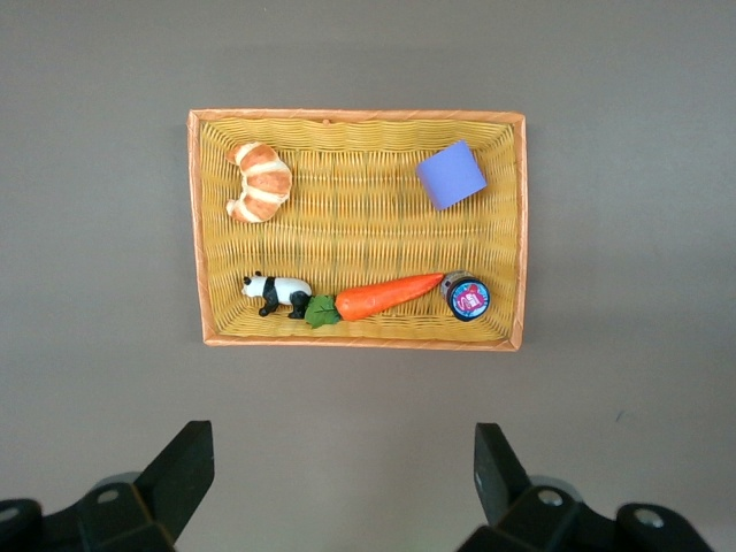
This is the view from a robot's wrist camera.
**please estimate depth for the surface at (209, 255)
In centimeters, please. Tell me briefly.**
Looking through the camera, the surface at (209, 255) is about 55.7 cm away.

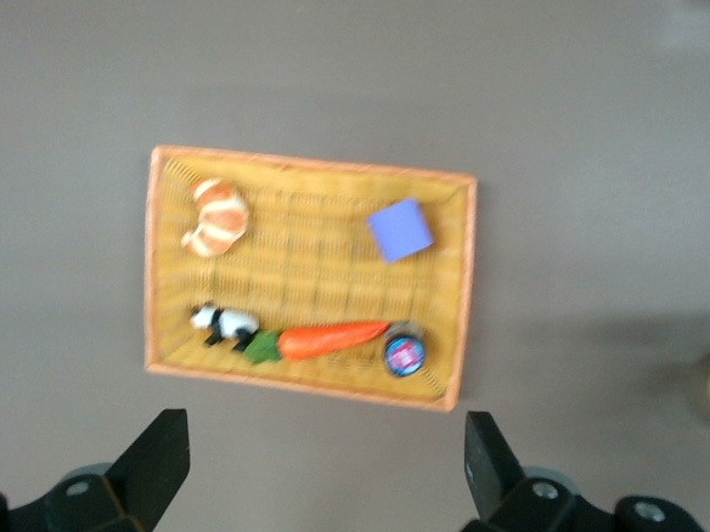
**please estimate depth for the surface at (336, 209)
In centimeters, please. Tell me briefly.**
Looking through the camera, the surface at (336, 209) is about 62.0 cm away.

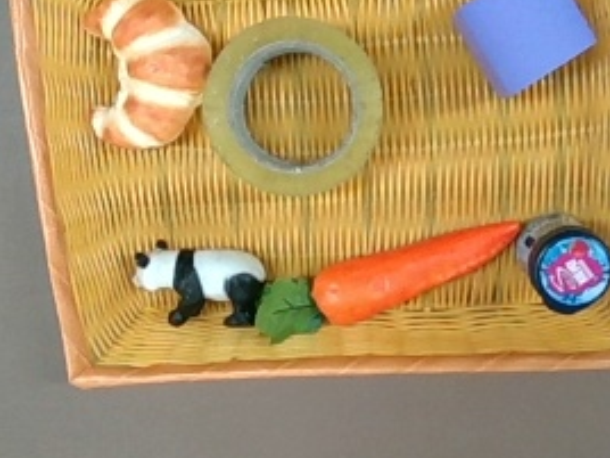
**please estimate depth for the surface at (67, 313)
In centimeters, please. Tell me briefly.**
Looking through the camera, the surface at (67, 313) is about 57.9 cm away.

